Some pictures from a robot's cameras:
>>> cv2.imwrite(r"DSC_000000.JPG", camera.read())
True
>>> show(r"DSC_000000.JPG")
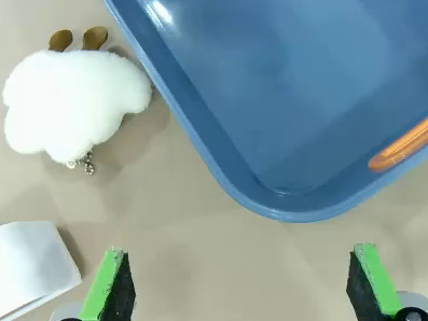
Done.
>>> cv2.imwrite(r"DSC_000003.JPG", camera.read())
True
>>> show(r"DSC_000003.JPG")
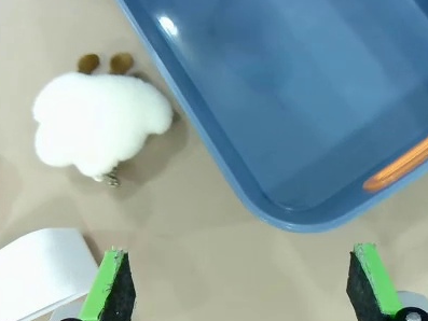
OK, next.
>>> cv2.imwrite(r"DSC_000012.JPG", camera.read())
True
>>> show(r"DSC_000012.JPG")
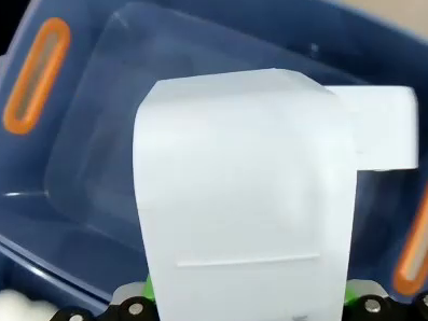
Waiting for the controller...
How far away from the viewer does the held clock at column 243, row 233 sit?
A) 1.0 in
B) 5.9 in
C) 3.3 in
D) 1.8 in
C
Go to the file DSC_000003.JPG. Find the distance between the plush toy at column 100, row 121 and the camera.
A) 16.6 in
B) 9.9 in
B
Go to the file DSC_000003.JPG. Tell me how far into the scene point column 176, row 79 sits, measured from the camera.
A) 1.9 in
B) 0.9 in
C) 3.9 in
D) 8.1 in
D
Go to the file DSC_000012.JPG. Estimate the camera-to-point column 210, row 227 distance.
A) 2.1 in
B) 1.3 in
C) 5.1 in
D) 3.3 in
D
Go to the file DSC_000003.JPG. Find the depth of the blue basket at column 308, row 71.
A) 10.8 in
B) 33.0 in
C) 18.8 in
A
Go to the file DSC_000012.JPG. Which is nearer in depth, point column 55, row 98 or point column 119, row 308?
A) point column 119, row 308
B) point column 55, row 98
A
